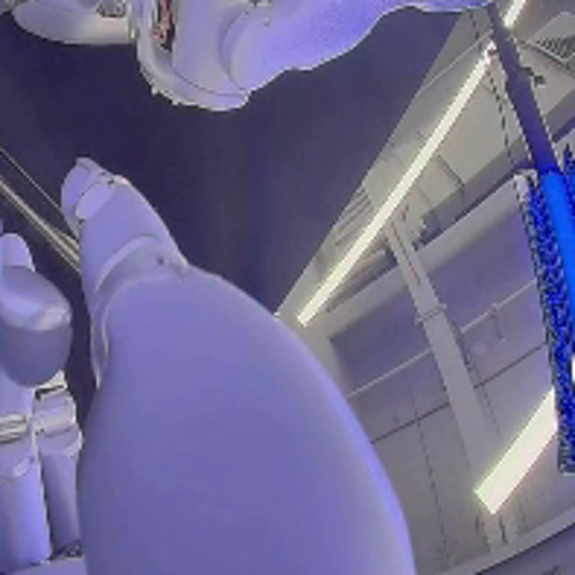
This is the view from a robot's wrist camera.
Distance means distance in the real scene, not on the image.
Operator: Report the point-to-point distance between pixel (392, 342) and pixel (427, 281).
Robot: The Euclidean distance from pixel (392, 342) to pixel (427, 281) measures 1.6 feet.
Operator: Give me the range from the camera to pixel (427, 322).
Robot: The distance between the camera and pixel (427, 322) comes out to 8.7 feet.
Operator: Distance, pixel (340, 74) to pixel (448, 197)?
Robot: A string stretched from pixel (340, 74) to pixel (448, 197) would measure 8.2 feet.
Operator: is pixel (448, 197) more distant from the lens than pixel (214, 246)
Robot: yes
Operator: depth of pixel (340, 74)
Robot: The camera sees pixel (340, 74) at a depth of 4.6 feet.
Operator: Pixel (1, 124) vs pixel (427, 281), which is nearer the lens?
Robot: Of pixel (427, 281) and pixel (1, 124), the one nearer the lens is pixel (1, 124).
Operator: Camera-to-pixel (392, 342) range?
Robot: Looking through the camera, pixel (392, 342) is about 10.2 feet away.
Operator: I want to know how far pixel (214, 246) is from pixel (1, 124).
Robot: From pixel (214, 246) to pixel (1, 124) it is 2.6 feet.
